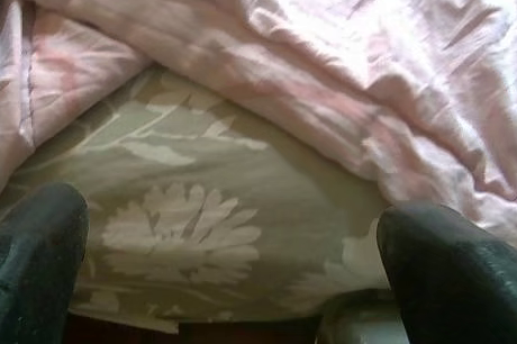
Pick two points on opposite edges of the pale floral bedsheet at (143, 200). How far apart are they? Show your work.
True size ≈ 22.0 cm
Edge pixels: (47, 143), (320, 305)
Size in the image = √((320 − 47)² + (305 − 143)²) = 317 px
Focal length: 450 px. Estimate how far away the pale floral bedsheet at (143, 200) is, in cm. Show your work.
Depth = focal length × true size / size in the image = 450 × 22.0 / 317 = 31.2 cm
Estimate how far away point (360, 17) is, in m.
0.283
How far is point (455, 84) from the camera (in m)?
0.263
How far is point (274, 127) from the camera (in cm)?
28.1
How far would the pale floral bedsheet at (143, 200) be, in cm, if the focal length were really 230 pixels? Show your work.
Depth = focal length × true size / size in the image = 230 × 22.0 / 317 = 16.0 cm
